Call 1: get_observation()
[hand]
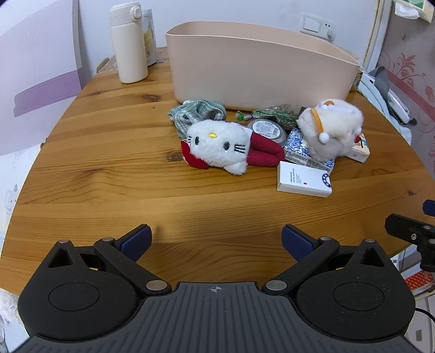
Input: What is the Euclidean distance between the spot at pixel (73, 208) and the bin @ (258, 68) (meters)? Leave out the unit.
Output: 0.272
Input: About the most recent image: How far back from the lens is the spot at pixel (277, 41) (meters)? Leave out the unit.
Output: 0.342
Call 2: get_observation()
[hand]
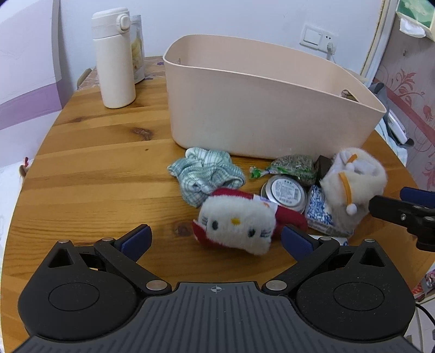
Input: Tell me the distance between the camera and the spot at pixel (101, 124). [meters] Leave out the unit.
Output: 0.282
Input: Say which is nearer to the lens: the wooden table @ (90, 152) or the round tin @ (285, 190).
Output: round tin
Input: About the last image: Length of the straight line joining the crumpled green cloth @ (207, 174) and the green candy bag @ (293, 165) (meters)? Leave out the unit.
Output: 0.102
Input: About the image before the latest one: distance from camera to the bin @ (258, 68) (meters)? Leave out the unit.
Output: 0.224
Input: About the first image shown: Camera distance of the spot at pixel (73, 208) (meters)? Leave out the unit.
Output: 0.179
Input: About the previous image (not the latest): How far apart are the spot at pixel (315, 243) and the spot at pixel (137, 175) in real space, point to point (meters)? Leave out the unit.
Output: 0.184
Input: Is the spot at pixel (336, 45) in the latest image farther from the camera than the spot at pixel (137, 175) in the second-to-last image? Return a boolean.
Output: True
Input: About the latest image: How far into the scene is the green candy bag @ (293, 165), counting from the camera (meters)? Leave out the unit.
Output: 0.212
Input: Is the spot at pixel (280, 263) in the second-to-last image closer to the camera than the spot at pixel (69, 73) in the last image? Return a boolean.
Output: True
